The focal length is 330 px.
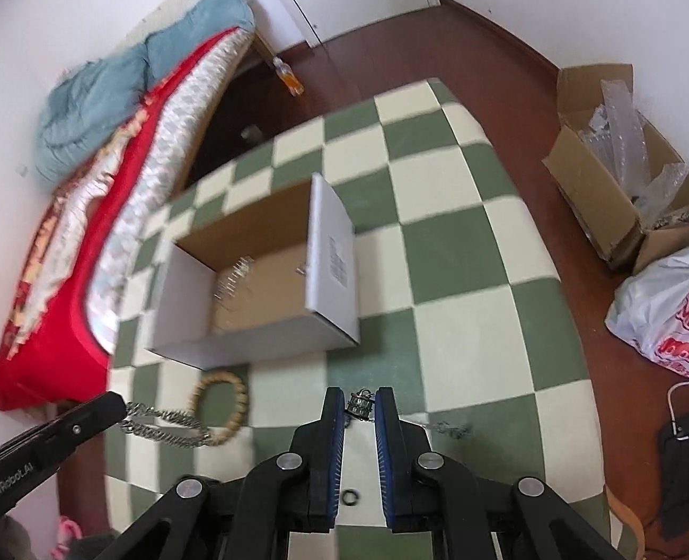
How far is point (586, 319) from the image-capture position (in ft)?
1.770

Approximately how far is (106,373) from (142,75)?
1.815 m

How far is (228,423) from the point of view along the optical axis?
0.261m

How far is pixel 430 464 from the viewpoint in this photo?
0.238 feet

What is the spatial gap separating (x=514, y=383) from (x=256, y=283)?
252 millimetres

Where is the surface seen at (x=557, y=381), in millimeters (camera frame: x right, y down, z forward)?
(141, 64, 175)

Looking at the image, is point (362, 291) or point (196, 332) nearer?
point (362, 291)

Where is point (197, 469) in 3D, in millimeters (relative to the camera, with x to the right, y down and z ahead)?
(-148, 180, 258)

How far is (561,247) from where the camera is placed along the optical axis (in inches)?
24.86

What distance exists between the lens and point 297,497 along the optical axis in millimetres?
66

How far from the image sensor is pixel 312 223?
0.735 feet

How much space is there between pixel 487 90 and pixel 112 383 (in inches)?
52.88

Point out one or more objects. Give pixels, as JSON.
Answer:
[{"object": "silver chain", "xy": [165, 423]}]

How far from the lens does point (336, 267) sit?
23.8 centimetres

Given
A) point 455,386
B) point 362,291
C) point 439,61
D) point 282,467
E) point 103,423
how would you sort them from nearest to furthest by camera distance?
1. point 282,467
2. point 103,423
3. point 455,386
4. point 362,291
5. point 439,61

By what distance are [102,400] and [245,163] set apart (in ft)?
1.291

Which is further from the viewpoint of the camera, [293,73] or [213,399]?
[293,73]

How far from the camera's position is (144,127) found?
2.592 ft
